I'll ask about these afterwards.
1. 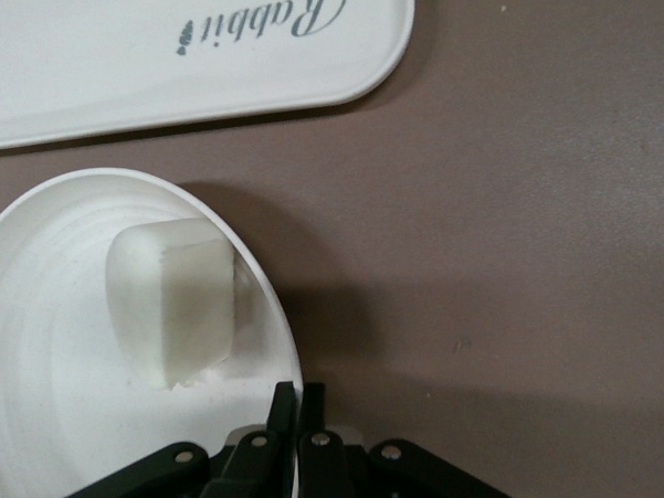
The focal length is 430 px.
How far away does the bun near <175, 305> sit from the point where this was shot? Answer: 0.166 metres
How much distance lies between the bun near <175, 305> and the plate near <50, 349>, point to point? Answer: 0.117 metres
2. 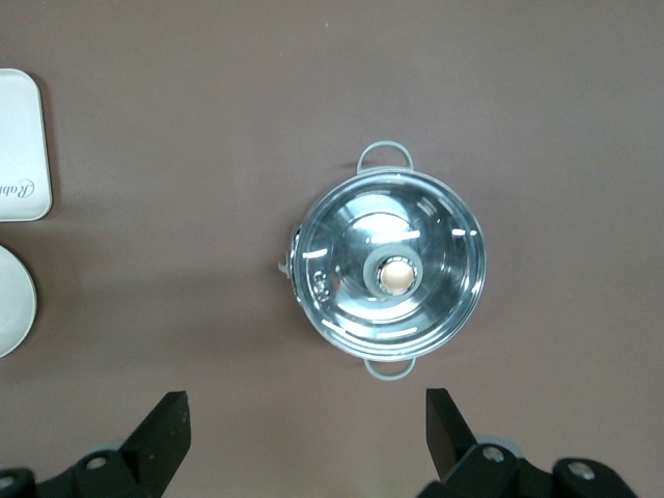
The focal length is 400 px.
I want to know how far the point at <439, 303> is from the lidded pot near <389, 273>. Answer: 0.139 metres
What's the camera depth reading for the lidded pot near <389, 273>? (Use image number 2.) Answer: 0.452 metres
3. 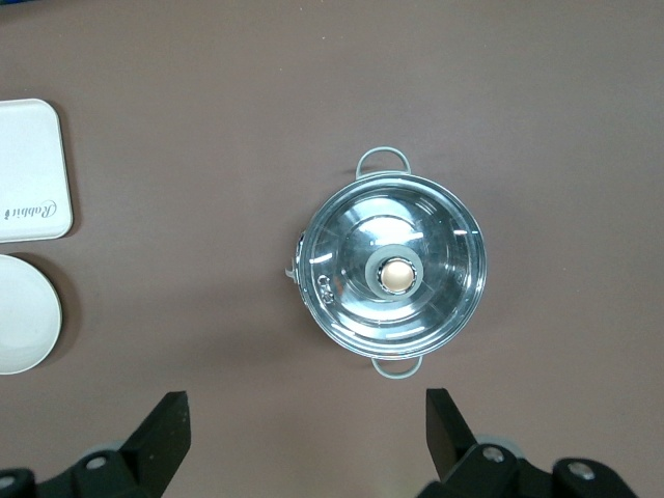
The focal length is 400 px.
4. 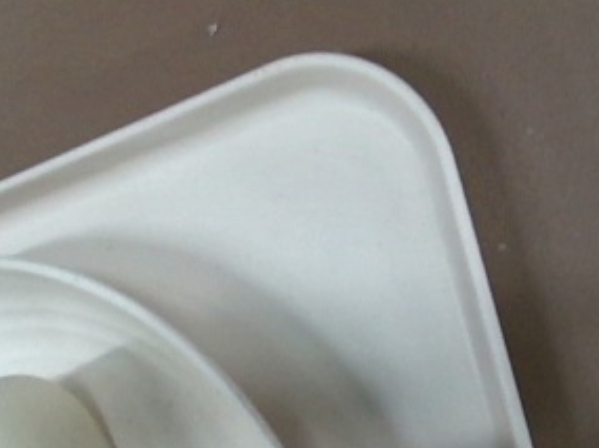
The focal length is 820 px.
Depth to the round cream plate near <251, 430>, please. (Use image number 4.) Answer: 0.199 metres
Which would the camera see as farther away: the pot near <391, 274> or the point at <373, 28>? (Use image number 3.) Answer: the point at <373, 28>
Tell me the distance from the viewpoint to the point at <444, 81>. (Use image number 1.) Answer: 0.174 metres
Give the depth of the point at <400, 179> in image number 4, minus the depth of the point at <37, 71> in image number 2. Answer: -0.400 metres
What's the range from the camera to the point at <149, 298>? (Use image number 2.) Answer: 0.633 metres
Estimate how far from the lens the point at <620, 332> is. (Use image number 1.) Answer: 0.155 metres
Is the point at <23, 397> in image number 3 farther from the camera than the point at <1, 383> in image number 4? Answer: yes
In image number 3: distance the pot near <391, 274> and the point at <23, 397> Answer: 0.678 metres
